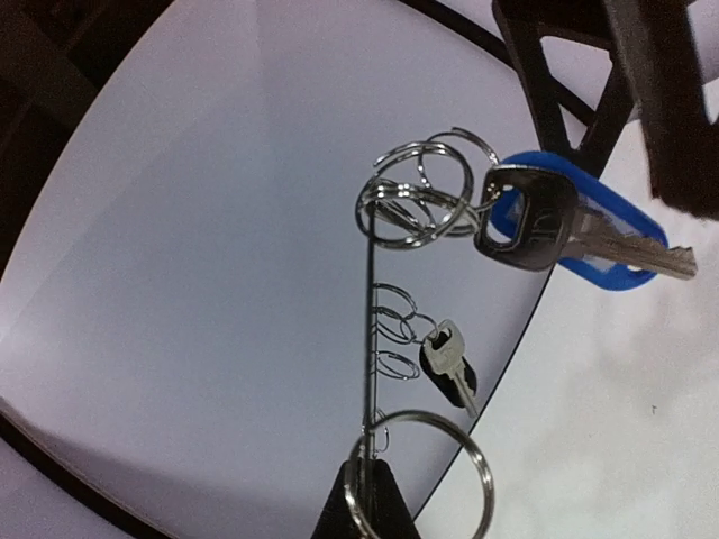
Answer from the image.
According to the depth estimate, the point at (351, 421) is 0.629 m from the camera.
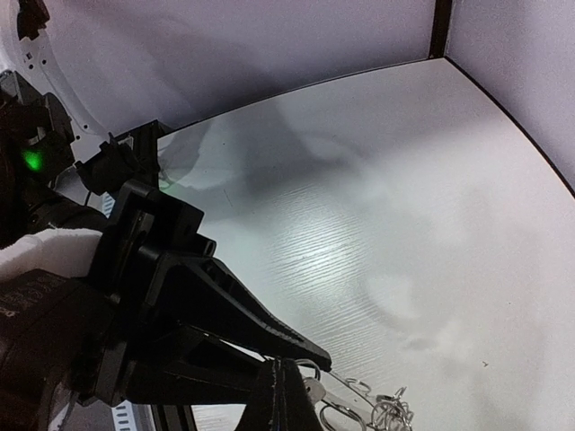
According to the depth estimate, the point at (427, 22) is 0.595 m from the camera.
